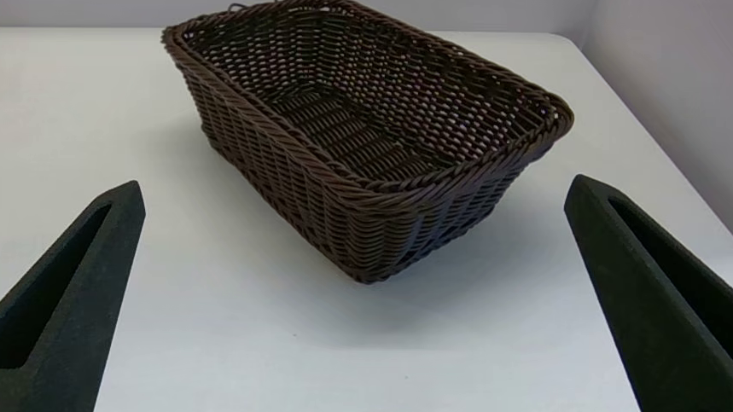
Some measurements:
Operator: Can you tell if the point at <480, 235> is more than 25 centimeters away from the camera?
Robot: Yes.
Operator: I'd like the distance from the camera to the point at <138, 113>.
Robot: 53.9 centimeters.
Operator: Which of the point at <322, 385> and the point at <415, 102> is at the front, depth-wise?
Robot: The point at <322, 385>.
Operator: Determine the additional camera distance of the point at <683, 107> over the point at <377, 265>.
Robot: 22.5 centimeters.
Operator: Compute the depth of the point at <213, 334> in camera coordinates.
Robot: 32.7 centimeters.
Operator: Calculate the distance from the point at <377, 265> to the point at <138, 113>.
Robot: 32.8 centimeters.
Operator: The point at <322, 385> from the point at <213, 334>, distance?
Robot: 7.4 centimeters.
